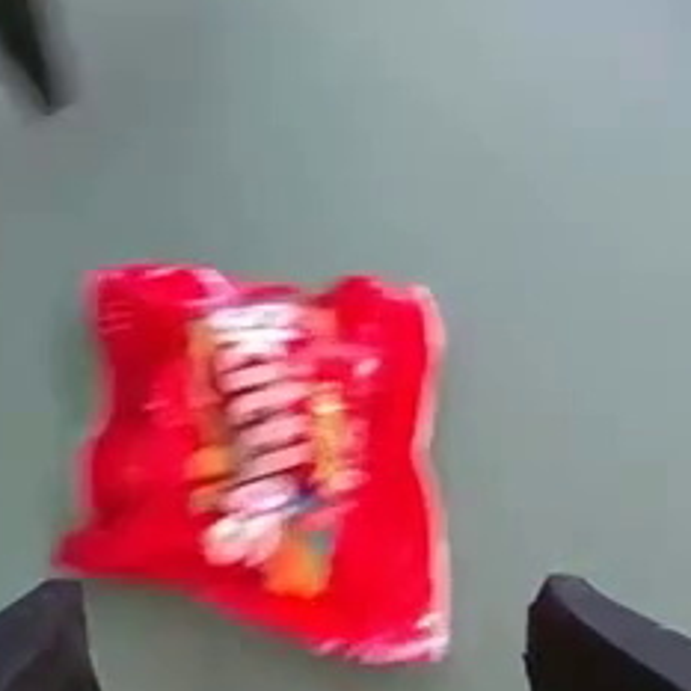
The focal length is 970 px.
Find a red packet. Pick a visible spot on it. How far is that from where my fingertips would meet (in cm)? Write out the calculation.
Where the fingertips would meet: pixel (331, 639), depth ≈ 10.9 cm
Red packet: pixel (265, 458), depth ≈ 16.8 cm
Ahead = object depth − fingertip depth = 16.8 − 10.9 = 5.9 cm
Right of the fingertips ≈ -0.6 cm
Down from the fingertips ≈ -2.1 cm
Total distance = √(ahead² + right² + down²) = √(5.9² + (-0.6)² + (-2.1)²) = 6.3 cm
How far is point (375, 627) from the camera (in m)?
0.160
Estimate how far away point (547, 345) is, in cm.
19.0
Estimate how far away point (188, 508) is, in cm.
16.8
